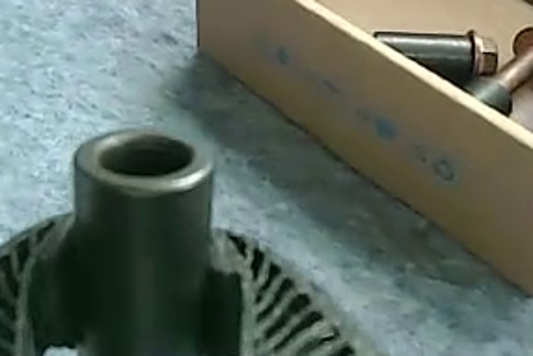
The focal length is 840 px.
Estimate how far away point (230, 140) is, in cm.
28.9
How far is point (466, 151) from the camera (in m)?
0.231
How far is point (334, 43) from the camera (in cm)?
25.8
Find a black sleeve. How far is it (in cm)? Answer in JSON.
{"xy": [144, 267], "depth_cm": 10.7}
